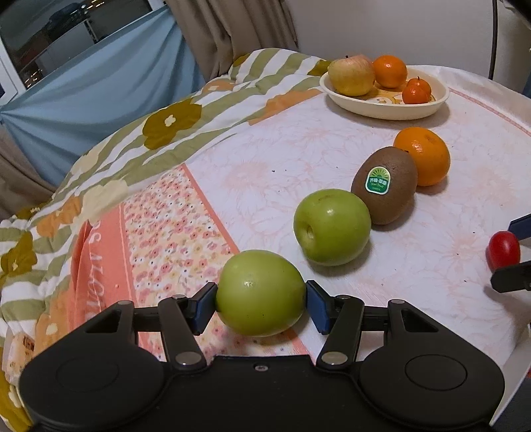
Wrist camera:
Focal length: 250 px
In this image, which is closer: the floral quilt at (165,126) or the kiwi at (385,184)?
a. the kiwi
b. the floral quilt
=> a
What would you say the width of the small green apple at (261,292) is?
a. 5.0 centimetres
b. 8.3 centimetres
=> a
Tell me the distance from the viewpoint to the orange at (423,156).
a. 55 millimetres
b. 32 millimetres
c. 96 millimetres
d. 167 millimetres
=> d
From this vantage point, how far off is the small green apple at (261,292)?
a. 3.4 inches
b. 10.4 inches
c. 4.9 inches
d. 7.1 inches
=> c
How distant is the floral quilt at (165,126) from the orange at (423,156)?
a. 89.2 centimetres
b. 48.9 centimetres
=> a
